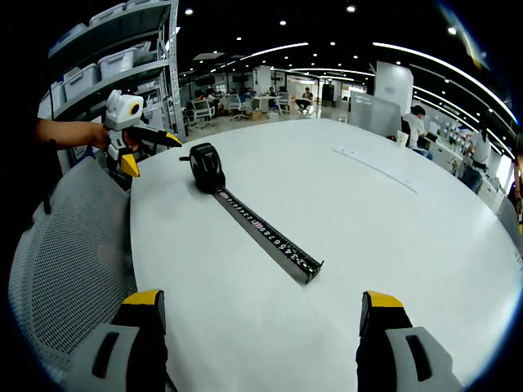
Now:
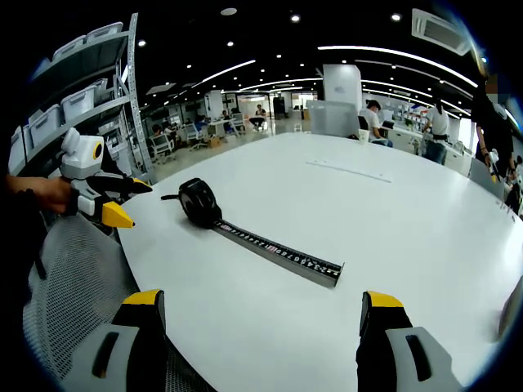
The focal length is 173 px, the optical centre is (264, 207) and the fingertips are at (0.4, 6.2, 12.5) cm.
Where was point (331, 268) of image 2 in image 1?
[308, 262]
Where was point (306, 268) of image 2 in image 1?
[282, 254]
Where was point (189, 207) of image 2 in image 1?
[195, 170]
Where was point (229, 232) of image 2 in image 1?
[225, 200]
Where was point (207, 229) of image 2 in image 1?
[207, 193]
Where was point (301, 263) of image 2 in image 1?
[280, 248]
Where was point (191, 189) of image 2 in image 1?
[199, 152]
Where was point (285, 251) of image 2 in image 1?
[269, 230]
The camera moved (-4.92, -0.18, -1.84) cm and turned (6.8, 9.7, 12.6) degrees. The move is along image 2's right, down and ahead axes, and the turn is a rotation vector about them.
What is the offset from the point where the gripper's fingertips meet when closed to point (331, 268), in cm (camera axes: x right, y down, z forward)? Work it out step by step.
Same point in image 1: (308, 262)
Lens distortion: too large to triangulate
Depth ~ 19.8 cm
Right of the camera ~ 8.4 cm
Down from the camera ~ 7.7 cm
Offset = (right, down, depth) - fingertips = (8.4, 7.7, 19.8) - (0.4, 6.2, 12.5) = (8.0, 1.5, 7.3) cm
Between the fingers? no
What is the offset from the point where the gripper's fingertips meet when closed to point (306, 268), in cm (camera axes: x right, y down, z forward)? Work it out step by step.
Same point in image 1: (282, 254)
Lens distortion: small
Corrected for the turn = (282, 254) rotated by (-6.8, -9.7, -12.6) degrees = (265, 274)
Shift in x = 265 - 306 = -41 px
Pixels from centre = 265 - 264 = 1 px
Depth = (focal length * move right - pixels from centre * move ahead) / shift = (173 * (-4.92) - 1 * (-1.84)) / (-41) = (-851.16 - (-1.84)) / (-41) = -849.32 / (-41) = 20.7 cm
Right of the camera ~ 5.3 cm
Down from the camera ~ 7.8 cm
Offset = (right, down, depth) - fingertips = (5.3, 7.8, 20.7) - (0.4, 6.2, 12.5) = (4.9, 1.6, 8.2) cm
Between the fingers? no
